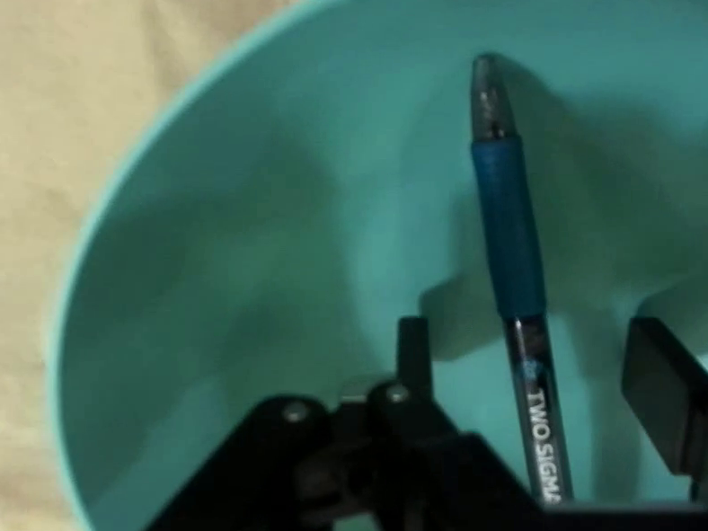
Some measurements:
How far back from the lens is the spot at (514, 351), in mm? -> It's 153mm away.
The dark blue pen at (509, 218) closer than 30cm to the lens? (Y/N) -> Y.
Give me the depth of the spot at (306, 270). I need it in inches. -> About 6.2in.
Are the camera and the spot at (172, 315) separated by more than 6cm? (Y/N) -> Y.
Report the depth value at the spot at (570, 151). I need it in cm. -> Approximately 14.8cm.
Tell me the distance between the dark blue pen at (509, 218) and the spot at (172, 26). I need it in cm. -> Straight line: 8.3cm.
